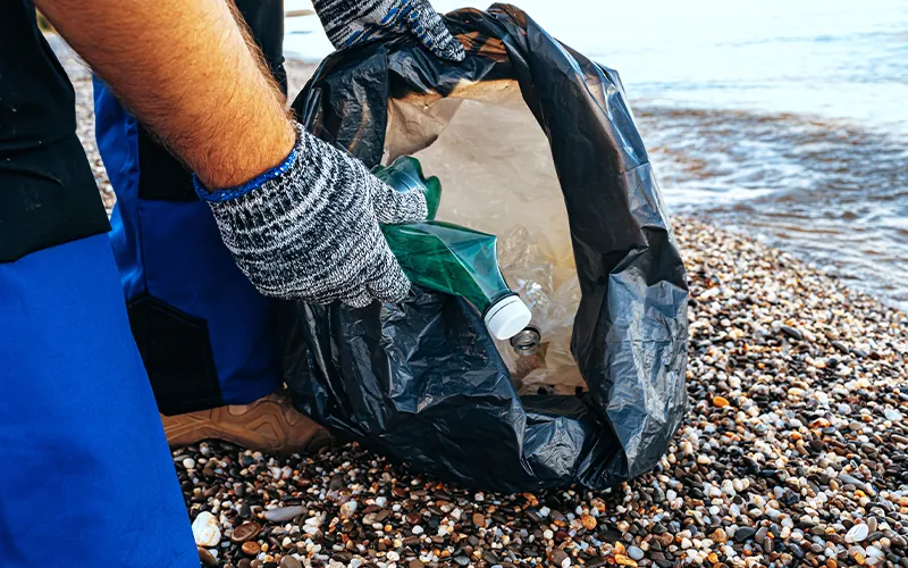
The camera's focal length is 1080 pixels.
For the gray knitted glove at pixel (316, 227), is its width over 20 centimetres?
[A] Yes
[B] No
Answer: B
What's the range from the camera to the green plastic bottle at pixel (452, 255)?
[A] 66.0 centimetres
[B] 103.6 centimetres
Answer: B
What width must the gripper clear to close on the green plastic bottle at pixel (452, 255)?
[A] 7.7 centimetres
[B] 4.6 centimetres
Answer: A
